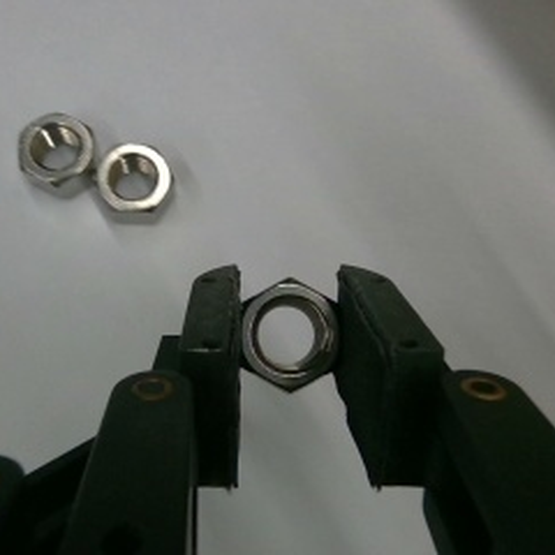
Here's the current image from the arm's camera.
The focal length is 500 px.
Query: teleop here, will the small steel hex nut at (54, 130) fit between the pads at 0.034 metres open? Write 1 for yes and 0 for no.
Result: 1
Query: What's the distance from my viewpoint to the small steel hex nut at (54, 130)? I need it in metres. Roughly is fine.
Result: about 0.15 metres
